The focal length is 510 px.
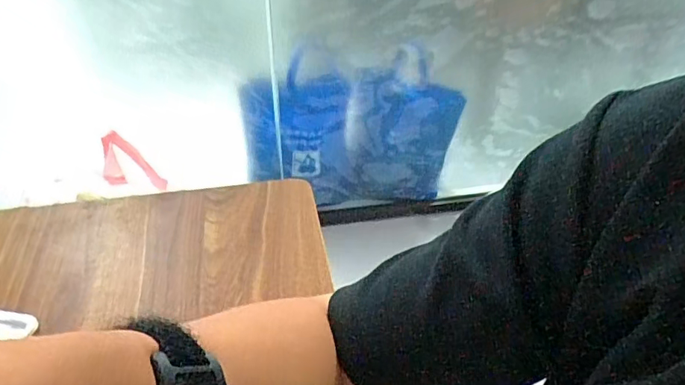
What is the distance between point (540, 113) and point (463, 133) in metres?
0.216

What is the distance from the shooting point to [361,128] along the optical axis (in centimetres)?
137.2

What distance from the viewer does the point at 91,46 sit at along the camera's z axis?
1.218 m

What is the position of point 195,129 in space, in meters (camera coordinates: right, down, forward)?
(-0.412, -0.176, 1.416)

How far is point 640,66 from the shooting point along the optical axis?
140.2 cm

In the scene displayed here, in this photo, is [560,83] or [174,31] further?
[560,83]

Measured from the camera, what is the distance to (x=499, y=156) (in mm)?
1494

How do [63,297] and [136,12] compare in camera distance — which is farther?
[136,12]

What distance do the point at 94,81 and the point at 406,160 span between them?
0.869 m

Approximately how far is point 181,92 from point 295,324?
1.125 metres

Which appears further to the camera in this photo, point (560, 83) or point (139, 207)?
point (560, 83)

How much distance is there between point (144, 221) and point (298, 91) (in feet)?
2.499

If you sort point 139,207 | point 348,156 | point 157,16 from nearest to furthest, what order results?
point 139,207, point 157,16, point 348,156

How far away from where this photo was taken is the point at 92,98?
136.2 centimetres

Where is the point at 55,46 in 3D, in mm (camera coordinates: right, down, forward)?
(-703, -357, 1241)

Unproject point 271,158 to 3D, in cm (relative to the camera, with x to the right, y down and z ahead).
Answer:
(-19.0, -9.2, 136.8)

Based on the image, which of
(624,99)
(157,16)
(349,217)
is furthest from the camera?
(349,217)

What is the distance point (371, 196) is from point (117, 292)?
1.118 meters

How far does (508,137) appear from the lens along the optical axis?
4.734 feet

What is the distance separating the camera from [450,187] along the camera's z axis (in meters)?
1.574

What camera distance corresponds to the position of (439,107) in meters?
1.381

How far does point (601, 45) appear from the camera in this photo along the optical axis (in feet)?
4.354

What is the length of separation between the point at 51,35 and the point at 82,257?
94.7 centimetres
